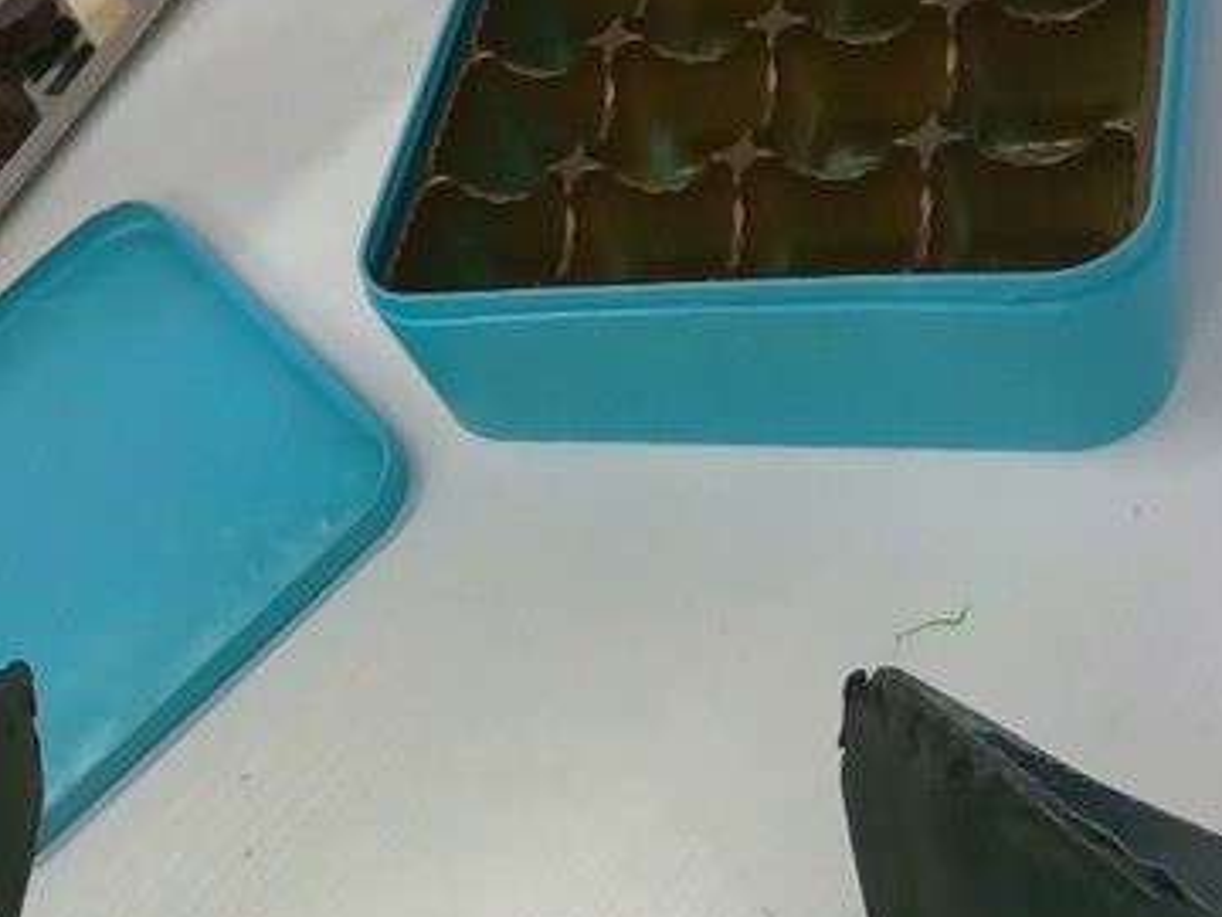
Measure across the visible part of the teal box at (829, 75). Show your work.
Physical span ≈ 18.4 cm
Opposite edges: (428, 69), (1182, 81)
Span in the image = √((1182 - 428)² + (81 - 69)²) = 754 px
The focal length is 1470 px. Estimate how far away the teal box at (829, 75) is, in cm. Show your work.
Distance from the camera = focal length × physical span / span in the image = 1470 × 18.4 / 754 = 35.9 cm
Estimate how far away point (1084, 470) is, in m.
0.32
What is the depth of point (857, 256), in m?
0.33
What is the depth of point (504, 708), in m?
0.35
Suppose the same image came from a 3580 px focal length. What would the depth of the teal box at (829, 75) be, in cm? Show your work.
Distance from the camera = focal length × physical span / span in the image = 3580 × 18.4 / 754 = 87.4 cm
